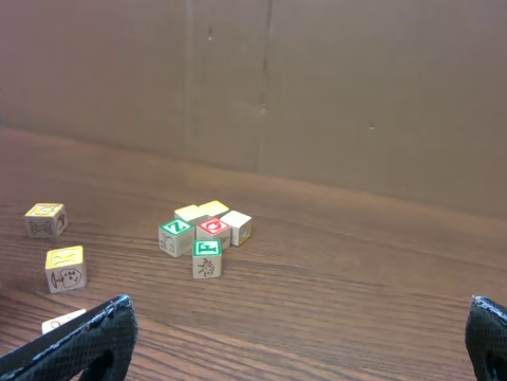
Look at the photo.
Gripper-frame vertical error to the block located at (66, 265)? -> down by 13.0 centimetres
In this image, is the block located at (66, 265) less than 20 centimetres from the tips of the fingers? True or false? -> false
